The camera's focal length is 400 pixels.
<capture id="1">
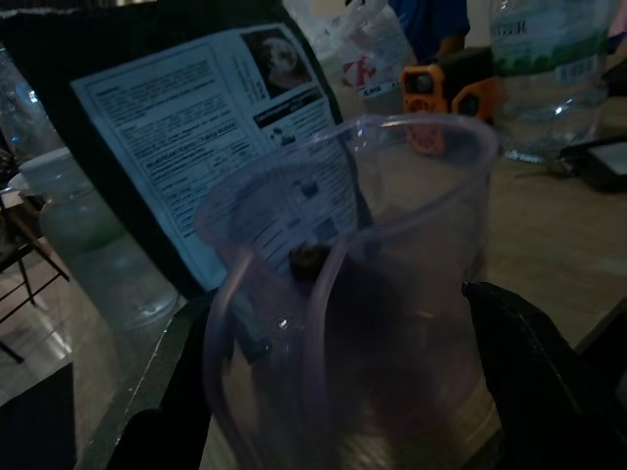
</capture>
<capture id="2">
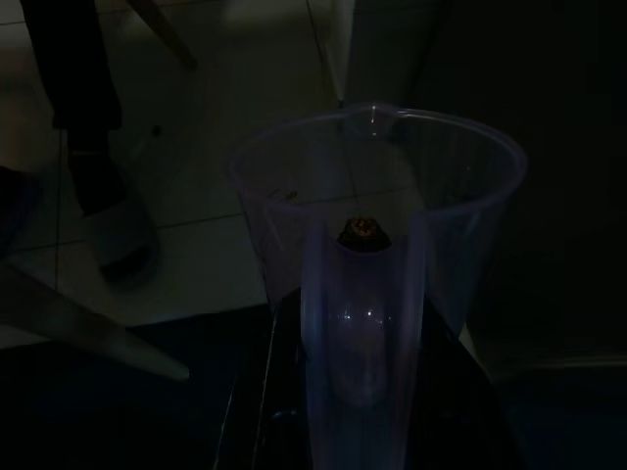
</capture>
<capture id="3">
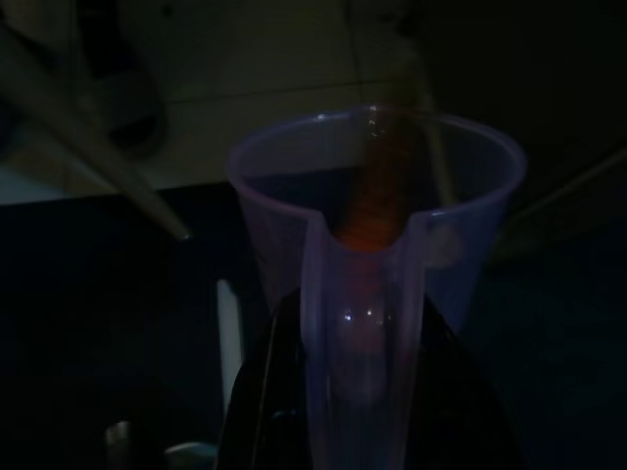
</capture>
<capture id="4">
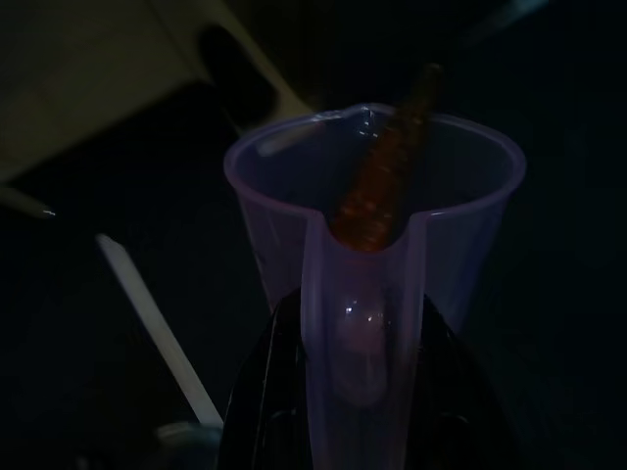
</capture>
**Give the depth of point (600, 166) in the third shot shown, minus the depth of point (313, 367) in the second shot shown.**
11.7 in

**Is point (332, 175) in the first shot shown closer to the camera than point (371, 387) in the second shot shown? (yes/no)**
no

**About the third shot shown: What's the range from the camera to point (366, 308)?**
3.3 in

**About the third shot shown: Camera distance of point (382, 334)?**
3.2 in

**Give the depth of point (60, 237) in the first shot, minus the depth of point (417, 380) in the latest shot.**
7.4 in

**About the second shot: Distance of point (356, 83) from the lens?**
27.8 in

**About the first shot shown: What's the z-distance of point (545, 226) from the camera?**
9.6 in

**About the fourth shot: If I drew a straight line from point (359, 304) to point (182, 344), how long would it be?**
24.4 in

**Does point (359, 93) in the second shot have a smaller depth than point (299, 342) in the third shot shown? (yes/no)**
no

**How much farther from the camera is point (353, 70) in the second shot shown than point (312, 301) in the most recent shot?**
23.5 in

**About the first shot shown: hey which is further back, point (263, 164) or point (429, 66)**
point (429, 66)

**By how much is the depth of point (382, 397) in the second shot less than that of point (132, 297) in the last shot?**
22.6 in

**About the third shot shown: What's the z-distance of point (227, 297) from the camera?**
26.4 in

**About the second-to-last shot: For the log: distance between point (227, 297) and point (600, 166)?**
21.5 in

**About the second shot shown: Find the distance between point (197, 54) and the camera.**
34.3 in

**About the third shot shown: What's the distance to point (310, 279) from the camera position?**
3.2 in

